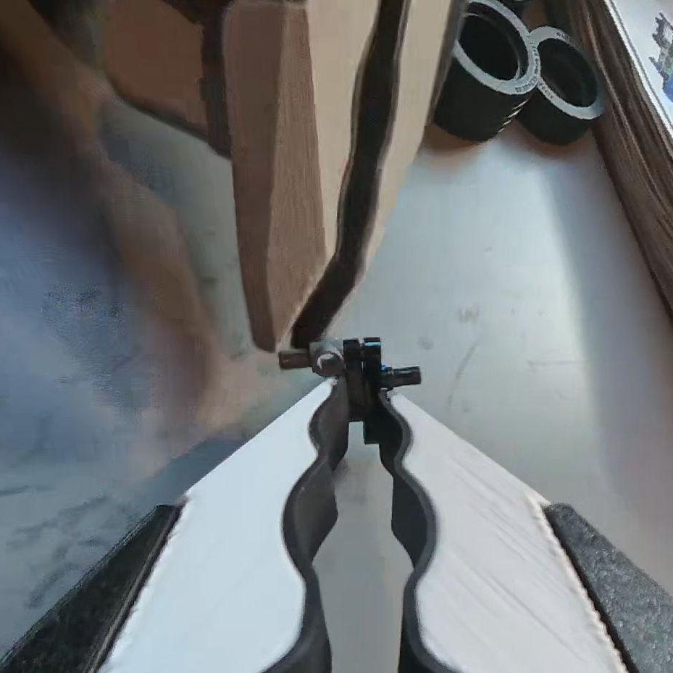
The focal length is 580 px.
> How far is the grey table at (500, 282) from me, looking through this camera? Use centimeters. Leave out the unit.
20.9
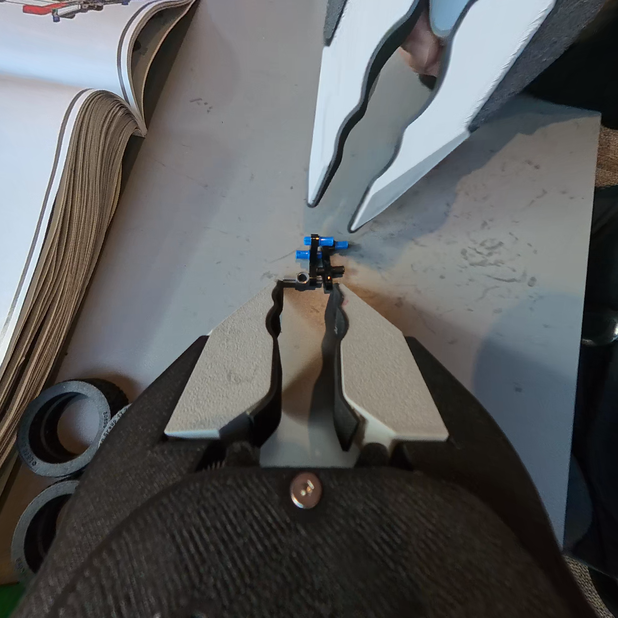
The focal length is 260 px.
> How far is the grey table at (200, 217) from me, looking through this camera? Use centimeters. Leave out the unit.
16.3
